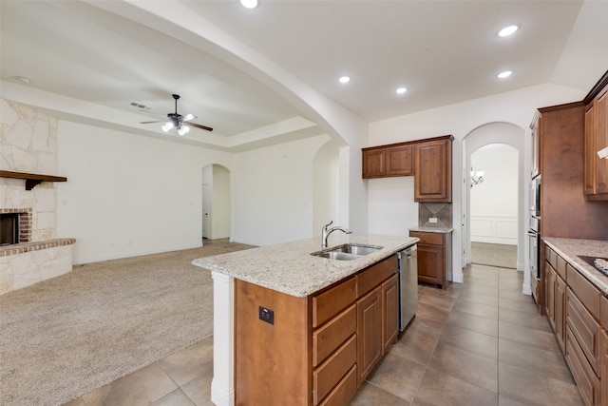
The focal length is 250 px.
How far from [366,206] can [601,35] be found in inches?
140

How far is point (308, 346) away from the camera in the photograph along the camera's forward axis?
1270 millimetres

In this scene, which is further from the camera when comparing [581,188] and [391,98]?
[391,98]

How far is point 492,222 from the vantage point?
7672 millimetres

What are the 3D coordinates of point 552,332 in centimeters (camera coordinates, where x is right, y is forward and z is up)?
(250, 254, -130)

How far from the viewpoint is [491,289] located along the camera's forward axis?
3.77m

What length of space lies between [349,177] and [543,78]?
9.60 feet

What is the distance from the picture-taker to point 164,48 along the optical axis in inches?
110

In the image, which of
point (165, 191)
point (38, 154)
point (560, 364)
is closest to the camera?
point (560, 364)

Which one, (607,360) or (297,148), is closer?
(607,360)

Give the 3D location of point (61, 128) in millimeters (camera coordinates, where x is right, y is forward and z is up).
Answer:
(-4713, 4898, 1439)

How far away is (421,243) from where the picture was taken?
399 cm

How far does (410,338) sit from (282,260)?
1.63 m

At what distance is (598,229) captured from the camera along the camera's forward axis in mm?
2562

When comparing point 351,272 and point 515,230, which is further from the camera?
point 515,230

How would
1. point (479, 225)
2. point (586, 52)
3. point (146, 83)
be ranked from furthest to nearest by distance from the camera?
1. point (479, 225)
2. point (146, 83)
3. point (586, 52)

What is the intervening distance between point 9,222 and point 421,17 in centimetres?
660

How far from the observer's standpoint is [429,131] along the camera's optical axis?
4484mm

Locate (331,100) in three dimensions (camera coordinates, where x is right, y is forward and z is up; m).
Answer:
(0.44, 4.09, 1.66)

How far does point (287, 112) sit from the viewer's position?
5113 millimetres

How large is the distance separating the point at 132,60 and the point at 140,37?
2.52 feet

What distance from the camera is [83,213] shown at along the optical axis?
17.0 ft

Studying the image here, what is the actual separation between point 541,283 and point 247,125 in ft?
19.1
